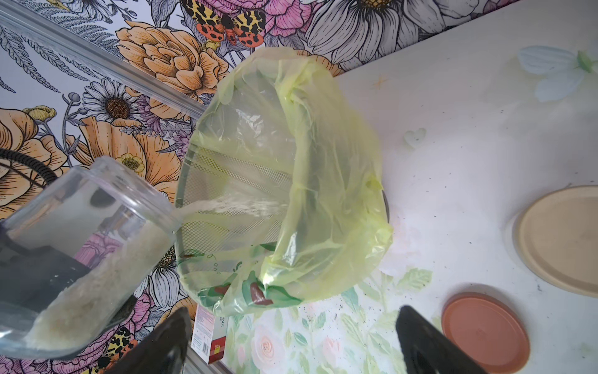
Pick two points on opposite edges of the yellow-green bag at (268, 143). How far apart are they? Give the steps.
Actual span: about 22.1 cm
Opposite edges: (254, 52), (293, 305)
Apparent span = sqrt((293 - 254)^2 + (305 - 52)^2) = 256 px
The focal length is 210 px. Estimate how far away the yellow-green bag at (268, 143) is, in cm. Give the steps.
Depth = focal length * actual span / apparent span = 210 * 22.1 / 256 = 18.1 cm
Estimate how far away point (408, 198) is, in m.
0.35
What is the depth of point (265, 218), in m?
0.37
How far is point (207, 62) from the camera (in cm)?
52.1
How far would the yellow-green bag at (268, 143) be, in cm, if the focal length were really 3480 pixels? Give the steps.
Depth = focal length * actual span / apparent span = 3480 * 22.1 / 256 = 300.4 cm
